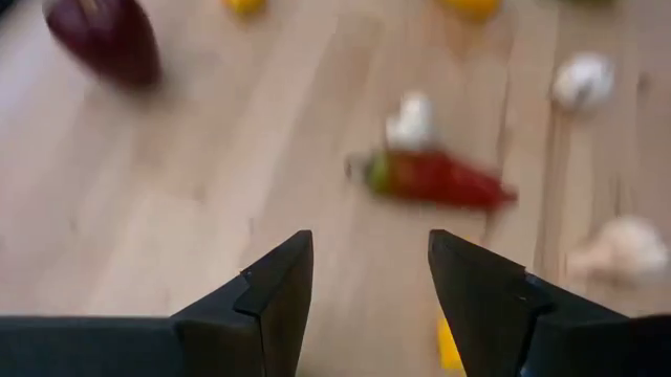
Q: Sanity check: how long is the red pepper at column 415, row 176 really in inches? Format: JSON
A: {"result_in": 4.5}
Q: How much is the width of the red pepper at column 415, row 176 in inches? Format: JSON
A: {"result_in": 1.7}
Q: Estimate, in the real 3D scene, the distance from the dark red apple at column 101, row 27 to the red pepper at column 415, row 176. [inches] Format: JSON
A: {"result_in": 10.2}
